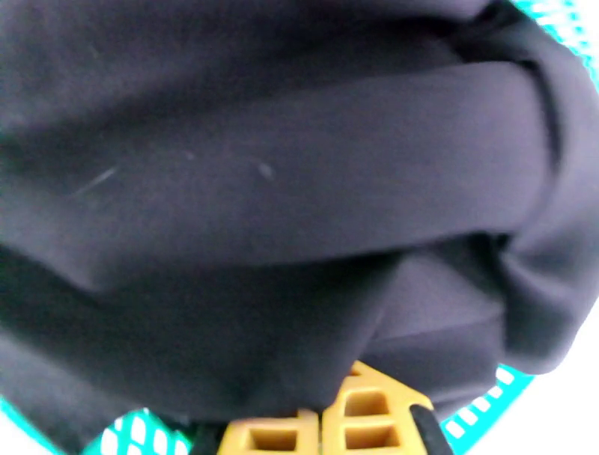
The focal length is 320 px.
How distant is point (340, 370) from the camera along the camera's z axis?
0.071 metres

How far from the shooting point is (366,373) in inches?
2.98

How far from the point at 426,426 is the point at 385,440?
13mm

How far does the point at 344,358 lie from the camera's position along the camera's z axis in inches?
2.86

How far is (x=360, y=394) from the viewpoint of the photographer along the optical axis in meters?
0.069

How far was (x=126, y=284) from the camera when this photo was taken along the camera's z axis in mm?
72

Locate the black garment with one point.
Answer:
(284, 187)

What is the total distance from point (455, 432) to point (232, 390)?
14.9cm

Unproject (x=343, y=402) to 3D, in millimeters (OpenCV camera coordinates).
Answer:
(8, 42, 65)

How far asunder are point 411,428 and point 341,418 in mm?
15

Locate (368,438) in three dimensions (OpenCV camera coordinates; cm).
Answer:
(1.4, 5.0, 5.8)

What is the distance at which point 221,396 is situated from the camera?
6.2cm

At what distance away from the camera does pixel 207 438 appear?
0.158 feet

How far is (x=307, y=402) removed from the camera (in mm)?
63
